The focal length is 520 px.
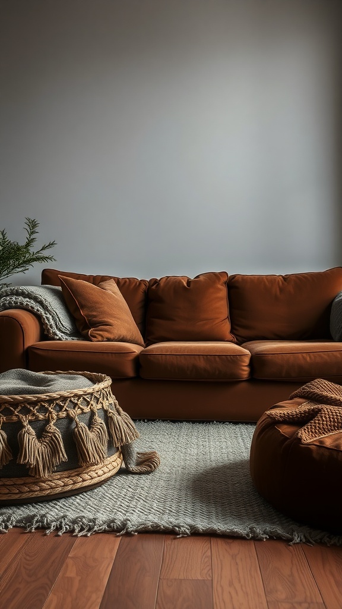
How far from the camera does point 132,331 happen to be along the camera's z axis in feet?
10.1

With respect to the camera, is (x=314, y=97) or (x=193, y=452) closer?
(x=193, y=452)

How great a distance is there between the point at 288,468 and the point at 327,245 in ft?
8.37

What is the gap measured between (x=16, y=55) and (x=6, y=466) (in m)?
3.34

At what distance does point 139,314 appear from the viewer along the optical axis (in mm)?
3451

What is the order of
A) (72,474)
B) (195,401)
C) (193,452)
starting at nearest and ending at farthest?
1. (72,474)
2. (193,452)
3. (195,401)

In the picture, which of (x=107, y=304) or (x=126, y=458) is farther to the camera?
(x=107, y=304)

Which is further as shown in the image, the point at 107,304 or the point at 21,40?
the point at 21,40

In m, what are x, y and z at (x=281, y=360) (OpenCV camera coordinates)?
(0.56, 0.28, 2.62)

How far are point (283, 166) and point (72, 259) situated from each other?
1.70m

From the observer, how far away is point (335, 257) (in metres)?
3.77

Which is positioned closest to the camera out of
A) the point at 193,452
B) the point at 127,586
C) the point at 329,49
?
the point at 127,586

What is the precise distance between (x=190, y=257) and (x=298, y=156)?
1074 millimetres

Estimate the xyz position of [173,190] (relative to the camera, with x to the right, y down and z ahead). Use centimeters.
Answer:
(2, -84, 383)

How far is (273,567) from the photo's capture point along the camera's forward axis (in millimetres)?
1283

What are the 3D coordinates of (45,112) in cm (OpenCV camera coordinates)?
(-94, -144, 389)

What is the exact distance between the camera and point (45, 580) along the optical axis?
1.25 m

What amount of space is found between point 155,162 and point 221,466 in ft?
8.21

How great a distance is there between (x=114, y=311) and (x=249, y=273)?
121 centimetres

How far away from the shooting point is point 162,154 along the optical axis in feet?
12.6

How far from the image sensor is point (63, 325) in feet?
9.59

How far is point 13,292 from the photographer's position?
2949 millimetres

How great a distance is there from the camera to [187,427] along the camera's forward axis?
2.64 metres
